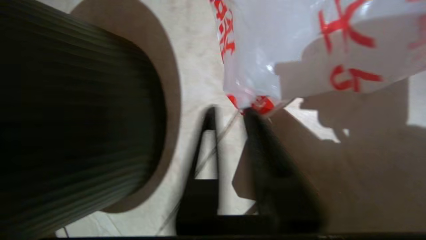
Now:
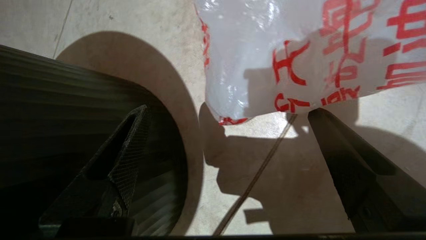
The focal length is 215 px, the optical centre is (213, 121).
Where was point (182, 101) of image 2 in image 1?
[167, 58]
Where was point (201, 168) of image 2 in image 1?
[178, 121]
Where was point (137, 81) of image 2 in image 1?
[130, 38]
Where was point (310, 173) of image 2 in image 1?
[273, 130]
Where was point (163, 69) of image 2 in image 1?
[152, 26]
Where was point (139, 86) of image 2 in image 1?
[130, 42]
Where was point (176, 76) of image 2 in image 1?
[163, 33]
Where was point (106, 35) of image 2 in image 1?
out of view
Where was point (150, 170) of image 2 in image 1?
[122, 111]
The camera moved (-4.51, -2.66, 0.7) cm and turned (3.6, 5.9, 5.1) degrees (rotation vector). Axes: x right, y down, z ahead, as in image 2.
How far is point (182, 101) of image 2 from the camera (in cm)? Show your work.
In image 1: (167, 58)
Lens distortion: small
Corrected for the turn = (167, 58) rotated by (-3.6, -5.9, -5.1) degrees = (139, 76)
Disparity in x = 139 - 182 = -43 px
Pixels from centre = 139 - 213 = -74 px
Depth = (focal length * move right - pixels from centre * move ahead) / disparity = (215 * (-4.51) - (-74) * 0.7) / (-43) = (-969.65 - (-51.8)) / (-43) = -917.85 / (-43) = 21.3 cm
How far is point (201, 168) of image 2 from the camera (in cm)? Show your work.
In image 1: (178, 121)
Lens distortion: small
Corrected for the turn = (178, 121) rotated by (-3.6, -5.9, -5.1) degrees = (155, 139)
Disparity in x = 155 - 201 = -46 px
Pixels from centre = 155 - 213 = -58 px
Depth = (focal length * move right - pixels from centre * move ahead) / disparity = (215 * (-4.51) - (-58) * 0.7) / (-46) = (-969.65 - (-40.6)) / (-46) = -929.05 / (-46) = 20.2 cm
